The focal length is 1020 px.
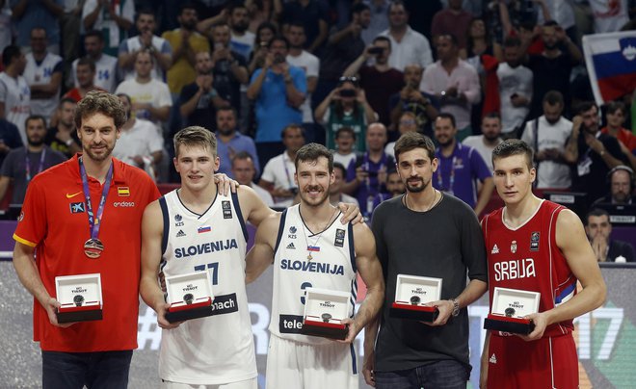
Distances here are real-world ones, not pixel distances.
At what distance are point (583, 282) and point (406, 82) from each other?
7640 millimetres

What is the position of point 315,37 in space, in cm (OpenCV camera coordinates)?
(-3, -226, 1464)

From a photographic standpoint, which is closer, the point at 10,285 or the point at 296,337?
the point at 296,337

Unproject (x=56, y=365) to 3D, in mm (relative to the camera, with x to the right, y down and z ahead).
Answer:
(-1558, 1018, 6074)

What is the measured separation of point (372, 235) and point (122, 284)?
5.13 feet

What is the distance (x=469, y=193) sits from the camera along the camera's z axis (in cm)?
1116

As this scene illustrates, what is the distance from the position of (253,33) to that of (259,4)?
48cm

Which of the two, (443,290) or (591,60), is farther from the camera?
(591,60)

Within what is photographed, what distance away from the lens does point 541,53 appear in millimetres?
13844

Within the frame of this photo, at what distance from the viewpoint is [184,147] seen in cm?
624

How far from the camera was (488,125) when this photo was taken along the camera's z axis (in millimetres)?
12445

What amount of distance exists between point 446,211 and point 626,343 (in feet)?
7.58

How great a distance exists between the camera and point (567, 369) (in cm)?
609

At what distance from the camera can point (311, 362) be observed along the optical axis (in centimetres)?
628

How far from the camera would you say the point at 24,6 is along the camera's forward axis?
583 inches

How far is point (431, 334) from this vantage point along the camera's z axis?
6.25m

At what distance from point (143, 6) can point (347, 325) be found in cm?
974

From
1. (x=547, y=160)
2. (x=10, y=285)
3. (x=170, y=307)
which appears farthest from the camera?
(x=547, y=160)

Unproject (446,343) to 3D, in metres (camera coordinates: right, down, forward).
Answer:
(0.79, 0.91, 6.25)

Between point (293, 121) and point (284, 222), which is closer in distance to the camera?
point (284, 222)

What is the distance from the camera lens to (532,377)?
6.12 metres

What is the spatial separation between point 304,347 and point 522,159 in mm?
1761

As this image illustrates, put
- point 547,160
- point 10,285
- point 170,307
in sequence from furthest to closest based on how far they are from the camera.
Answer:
1. point 547,160
2. point 10,285
3. point 170,307
